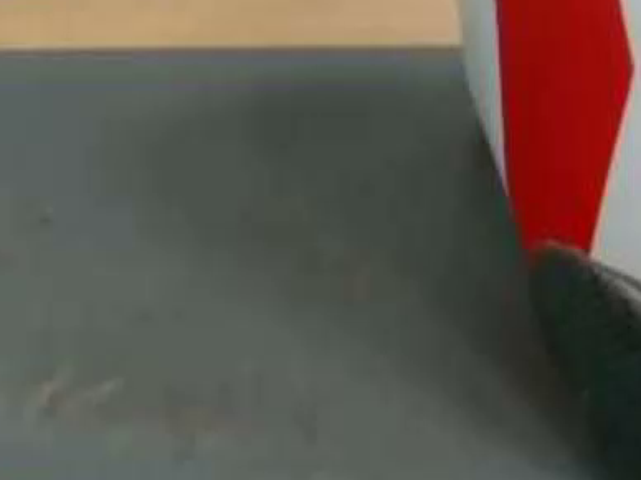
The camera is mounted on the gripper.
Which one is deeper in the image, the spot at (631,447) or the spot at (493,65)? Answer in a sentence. The spot at (493,65) is the more distant one.
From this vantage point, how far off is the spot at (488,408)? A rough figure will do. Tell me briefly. 272 millimetres, roughly.
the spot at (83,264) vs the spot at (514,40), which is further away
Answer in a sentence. The spot at (83,264) is deeper.
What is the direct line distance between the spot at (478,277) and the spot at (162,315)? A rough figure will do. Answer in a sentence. I get 124 millimetres.
